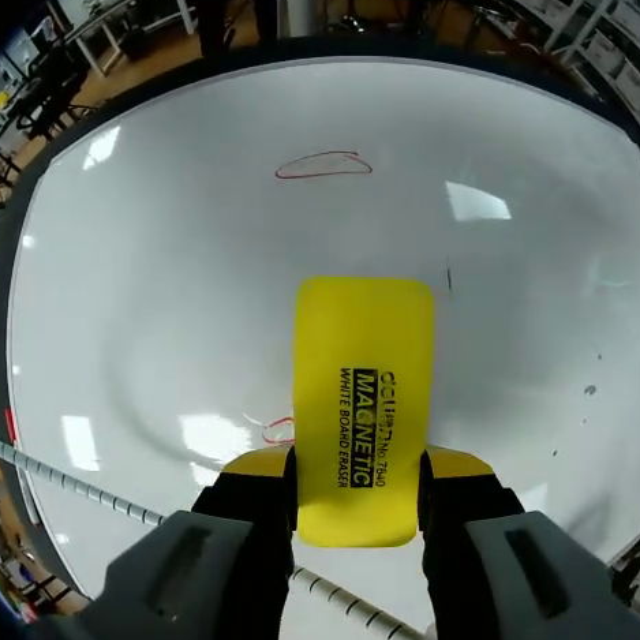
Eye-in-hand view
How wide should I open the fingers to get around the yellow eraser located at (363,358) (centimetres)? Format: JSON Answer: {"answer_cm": 4.5}
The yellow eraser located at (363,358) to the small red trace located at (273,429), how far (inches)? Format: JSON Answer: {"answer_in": 3.4}
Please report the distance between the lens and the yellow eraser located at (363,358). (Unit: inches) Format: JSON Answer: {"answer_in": 3.6}
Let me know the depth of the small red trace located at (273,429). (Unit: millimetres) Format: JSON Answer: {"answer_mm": 147}
